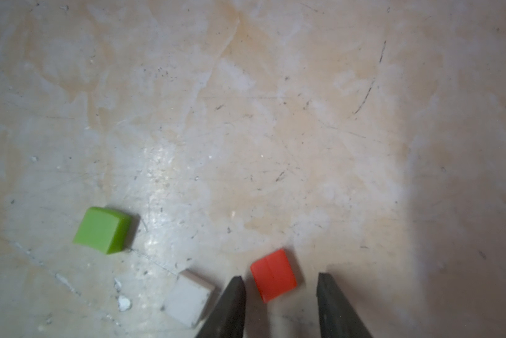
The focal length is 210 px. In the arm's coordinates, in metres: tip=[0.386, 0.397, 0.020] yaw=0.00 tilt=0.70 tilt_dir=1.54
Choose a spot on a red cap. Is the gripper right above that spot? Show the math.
Red cap: pixel (273, 275)
Going straight down, the gripper lands at: (281, 293)
Error right in the image ≈ -0.003 m
Error up in the image ≈ 0.007 m
Image right, in the arm's axes = (cos(yaw), sin(yaw)) = (cos(0.00), sin(0.00)) = (1.000, 0.000)
Image up, in the arm's axes = (-sin(yaw), cos(yaw)) = (0.000, 1.000)
Move = error right × image right + error up × image up = -0.003 × (1.000, 0.000) + 0.007 × (0.000, 1.000) = (-0.003, 0.007) m
Goal = tip + move = (0.386, 0.397) + (-0.003, 0.007) = (0.383, 0.404) m
Distance to move = √((-0.003)² + 0.007²) = 0.008 m
Lined up (within 0.02 m)? 0.008 < 0.02, so yes
